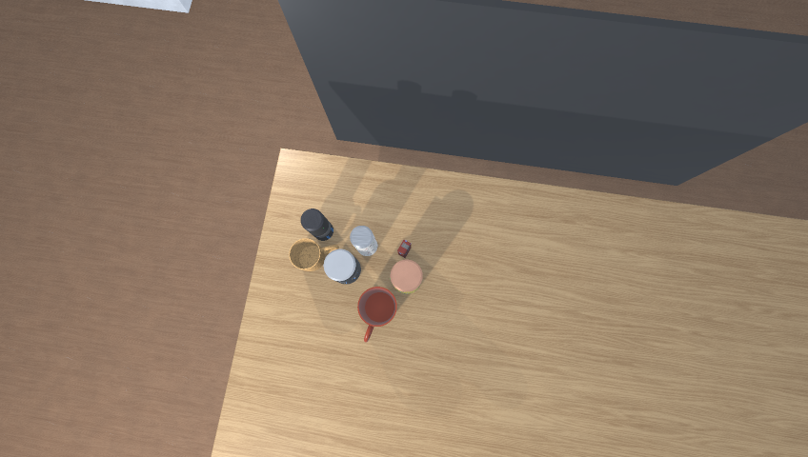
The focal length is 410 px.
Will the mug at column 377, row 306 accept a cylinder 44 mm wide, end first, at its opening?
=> yep
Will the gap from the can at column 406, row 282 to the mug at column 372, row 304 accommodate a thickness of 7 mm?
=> yep
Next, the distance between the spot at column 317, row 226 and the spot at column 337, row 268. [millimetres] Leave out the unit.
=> 108
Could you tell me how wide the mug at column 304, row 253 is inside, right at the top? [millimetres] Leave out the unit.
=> 71
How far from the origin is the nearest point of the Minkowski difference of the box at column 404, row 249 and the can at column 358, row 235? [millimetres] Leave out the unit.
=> 56
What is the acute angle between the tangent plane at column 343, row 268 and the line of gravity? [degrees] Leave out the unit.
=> 90
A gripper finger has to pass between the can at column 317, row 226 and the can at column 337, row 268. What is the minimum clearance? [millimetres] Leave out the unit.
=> 55
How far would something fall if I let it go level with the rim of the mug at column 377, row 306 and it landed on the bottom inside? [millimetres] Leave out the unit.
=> 79
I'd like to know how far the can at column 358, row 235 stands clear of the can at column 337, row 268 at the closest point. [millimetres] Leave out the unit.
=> 16
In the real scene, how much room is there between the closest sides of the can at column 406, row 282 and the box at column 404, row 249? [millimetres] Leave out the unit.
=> 17
